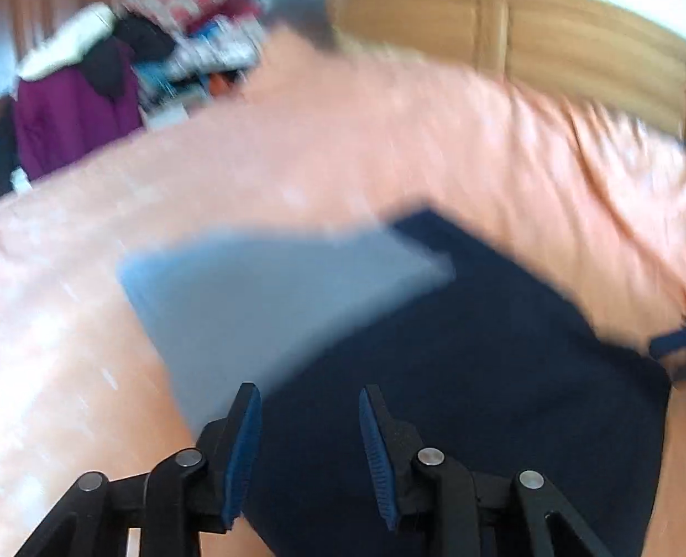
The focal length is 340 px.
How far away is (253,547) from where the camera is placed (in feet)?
0.406

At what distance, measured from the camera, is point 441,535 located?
0.048 meters

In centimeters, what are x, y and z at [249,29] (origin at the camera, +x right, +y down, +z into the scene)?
(-34.9, -103.4, 107.6)

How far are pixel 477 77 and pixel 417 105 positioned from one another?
22.0 centimetres

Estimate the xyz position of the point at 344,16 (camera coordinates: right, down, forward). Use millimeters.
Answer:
(32, -1114, 1125)

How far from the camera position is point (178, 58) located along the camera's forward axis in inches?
42.22

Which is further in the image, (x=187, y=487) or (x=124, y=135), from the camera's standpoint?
(x=124, y=135)

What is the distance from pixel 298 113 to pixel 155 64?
34.67 inches

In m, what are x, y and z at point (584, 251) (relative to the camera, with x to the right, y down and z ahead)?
(0.286, -0.038, 0.327)

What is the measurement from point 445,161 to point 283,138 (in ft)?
0.955

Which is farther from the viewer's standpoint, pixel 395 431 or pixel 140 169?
pixel 140 169

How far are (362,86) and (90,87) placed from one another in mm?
973

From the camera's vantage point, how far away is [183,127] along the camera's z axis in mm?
804

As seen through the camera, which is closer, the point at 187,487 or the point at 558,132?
the point at 187,487

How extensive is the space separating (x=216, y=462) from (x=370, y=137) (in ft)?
1.893

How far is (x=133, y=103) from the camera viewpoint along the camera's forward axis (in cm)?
100.7

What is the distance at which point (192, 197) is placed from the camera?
41.4 centimetres

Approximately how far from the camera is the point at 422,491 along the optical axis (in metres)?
0.065

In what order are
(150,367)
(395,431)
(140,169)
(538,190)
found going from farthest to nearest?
1. (140,169)
2. (538,190)
3. (150,367)
4. (395,431)

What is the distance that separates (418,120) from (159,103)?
1.108 metres

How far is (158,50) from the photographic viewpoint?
100.4 cm

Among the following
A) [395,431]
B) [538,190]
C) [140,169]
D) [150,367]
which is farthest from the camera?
[140,169]

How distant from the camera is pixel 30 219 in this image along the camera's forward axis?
443mm
